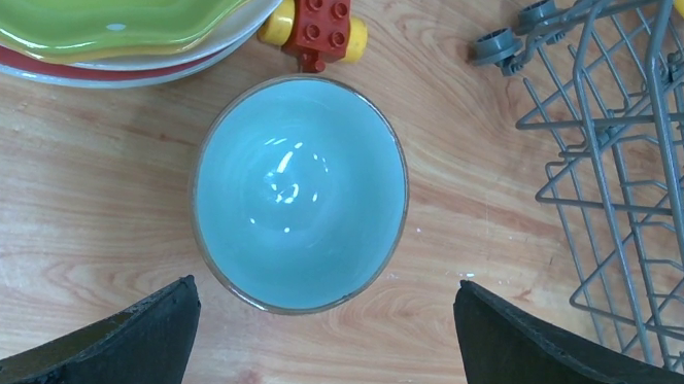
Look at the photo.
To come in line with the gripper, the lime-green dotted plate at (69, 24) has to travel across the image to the right.
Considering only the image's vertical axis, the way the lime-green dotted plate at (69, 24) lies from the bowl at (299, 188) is up.
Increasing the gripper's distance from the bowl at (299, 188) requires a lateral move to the right.
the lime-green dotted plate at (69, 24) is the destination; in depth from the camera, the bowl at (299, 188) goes closer
